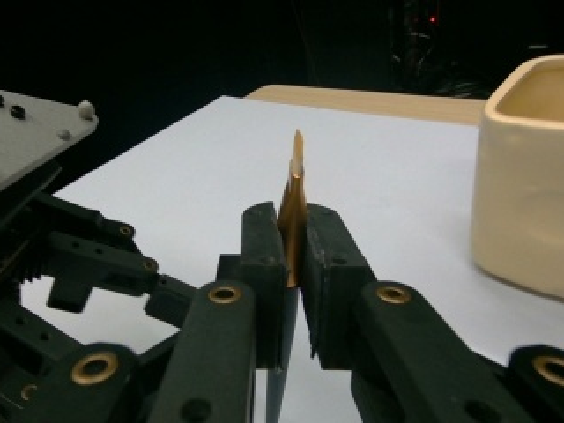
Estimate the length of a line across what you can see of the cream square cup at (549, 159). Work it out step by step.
Actual span ≈ 13.3 cm
Edge pixels: (549, 57), (549, 295)
Apparent span = 295 − 57 = 238 px
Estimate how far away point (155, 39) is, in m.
1.272
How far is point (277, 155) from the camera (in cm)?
43.4
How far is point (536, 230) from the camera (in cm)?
19.5
